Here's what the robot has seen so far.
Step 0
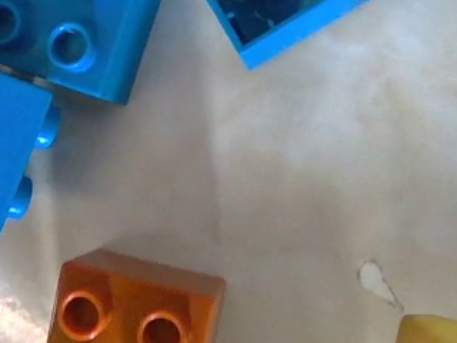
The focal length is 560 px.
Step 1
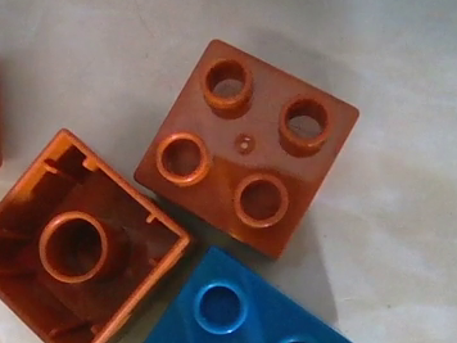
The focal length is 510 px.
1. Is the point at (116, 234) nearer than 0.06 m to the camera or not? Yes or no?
no
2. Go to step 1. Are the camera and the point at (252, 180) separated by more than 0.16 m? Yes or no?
no
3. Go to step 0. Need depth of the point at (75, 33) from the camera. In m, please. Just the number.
0.110
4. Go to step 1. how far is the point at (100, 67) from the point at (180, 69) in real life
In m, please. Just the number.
0.019
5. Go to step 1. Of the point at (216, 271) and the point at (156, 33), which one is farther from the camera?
point at (156, 33)
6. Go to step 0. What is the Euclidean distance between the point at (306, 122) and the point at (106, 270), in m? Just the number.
0.053
